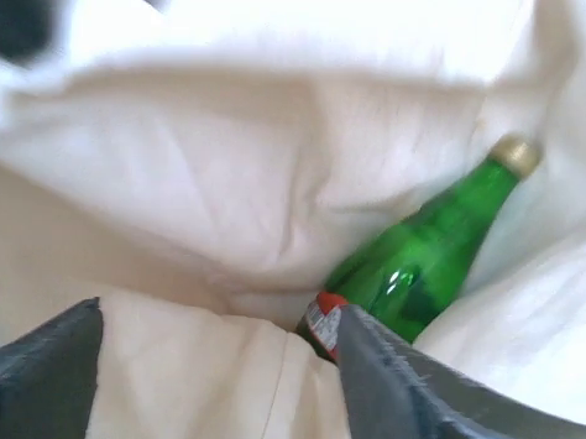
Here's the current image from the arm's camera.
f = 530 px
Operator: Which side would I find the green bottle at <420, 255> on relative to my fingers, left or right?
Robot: right
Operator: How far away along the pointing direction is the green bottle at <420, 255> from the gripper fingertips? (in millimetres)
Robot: ~145 millimetres
